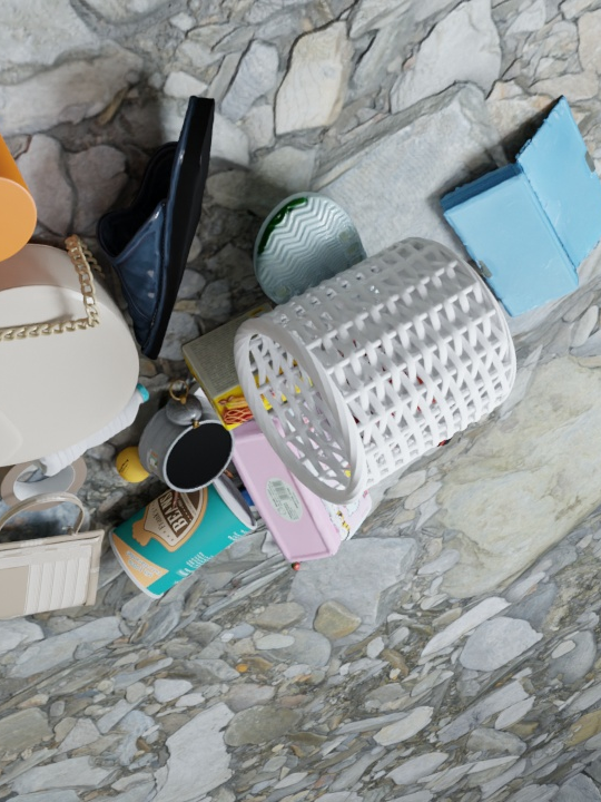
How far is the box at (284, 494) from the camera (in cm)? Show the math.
Edges: (232, 433), (366, 517)
Actual size across the line of sight ≈ 18.7 cm
Apparent size = sqrt((366 - 232)^2 + (517 - 433)^2) = 158 px
Focal length ≈ 1020 px
Distance = focal length * actual size / apparent size = 1020 * 18.7 / 158 = 120.7 cm
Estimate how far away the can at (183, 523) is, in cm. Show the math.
Edges: (124, 571), (240, 487)
Actual size across the line of sight ≈ 16.9 cm
Apparent size = sqrt((240 - 124)^2 + (571 - 487)^2) = 143 px
Distance = focal length * actual size / apparent size = 1020 * 16.9 / 143 = 120.5 cm
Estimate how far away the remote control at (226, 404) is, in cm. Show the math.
Edges: (200, 386), (240, 425)
Actual size across the line of sight ≈ 6.2 cm
Apparent size = sqrt((240 - 200)^2 + (425 - 386)^2) = 56 px
Distance = focal length * actual size / apparent size = 1020 * 6.2 / 56 = 112.9 cm
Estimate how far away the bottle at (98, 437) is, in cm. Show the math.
Edges: (42, 474), (149, 393)
Actual size across the line of sight ≈ 13.7 cm
Apparent size = sqrt((149 - 42)^2 + (474 - 393)^2) = 134 px
Distance = focal length * actual size / apparent size = 1020 * 13.7 / 134 = 104.3 cm
